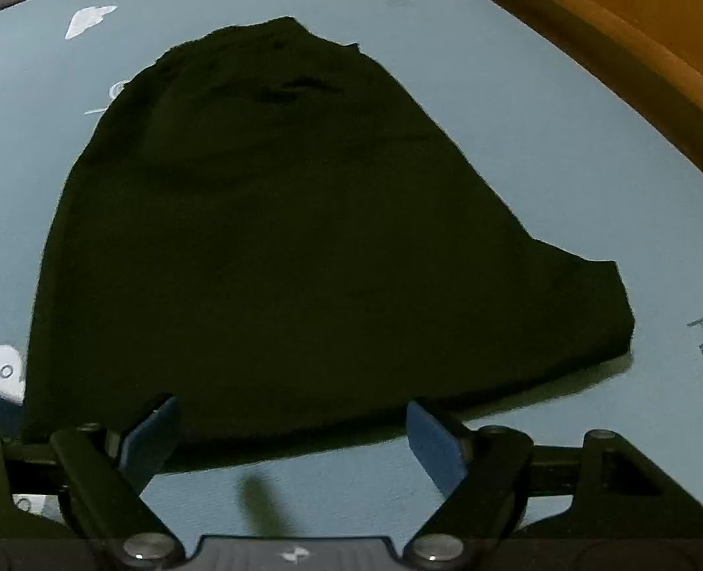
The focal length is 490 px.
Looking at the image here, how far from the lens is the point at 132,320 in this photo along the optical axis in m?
0.208

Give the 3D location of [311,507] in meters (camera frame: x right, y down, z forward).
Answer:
(-0.014, 0.087, 0.178)

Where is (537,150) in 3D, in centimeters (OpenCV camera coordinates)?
(13.3, -9.4, 32.0)

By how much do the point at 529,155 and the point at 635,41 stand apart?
178mm

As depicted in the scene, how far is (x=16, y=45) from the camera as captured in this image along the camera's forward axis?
52.4 centimetres

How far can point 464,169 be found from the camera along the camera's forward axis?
0.845ft

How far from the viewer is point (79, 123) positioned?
36.2cm

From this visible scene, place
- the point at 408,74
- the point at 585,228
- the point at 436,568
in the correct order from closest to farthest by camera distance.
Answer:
the point at 436,568, the point at 585,228, the point at 408,74

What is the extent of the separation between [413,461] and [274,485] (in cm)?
5.7

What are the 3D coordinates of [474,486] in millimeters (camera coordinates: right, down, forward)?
(22, 34, 77)

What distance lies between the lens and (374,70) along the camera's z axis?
0.313 metres

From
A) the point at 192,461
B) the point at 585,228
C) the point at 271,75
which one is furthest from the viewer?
the point at 271,75

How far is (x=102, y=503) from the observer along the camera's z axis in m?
0.063

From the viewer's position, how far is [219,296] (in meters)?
0.216

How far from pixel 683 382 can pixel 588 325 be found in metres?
0.075

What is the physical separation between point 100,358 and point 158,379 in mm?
31

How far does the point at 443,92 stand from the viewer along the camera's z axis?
1.217 ft

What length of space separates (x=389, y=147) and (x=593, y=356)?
0.156m

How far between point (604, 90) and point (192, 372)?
42.4 centimetres

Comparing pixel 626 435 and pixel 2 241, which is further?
pixel 2 241

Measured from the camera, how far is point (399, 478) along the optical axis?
185mm

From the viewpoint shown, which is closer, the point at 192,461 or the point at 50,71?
the point at 192,461

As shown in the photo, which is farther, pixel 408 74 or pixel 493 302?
pixel 408 74
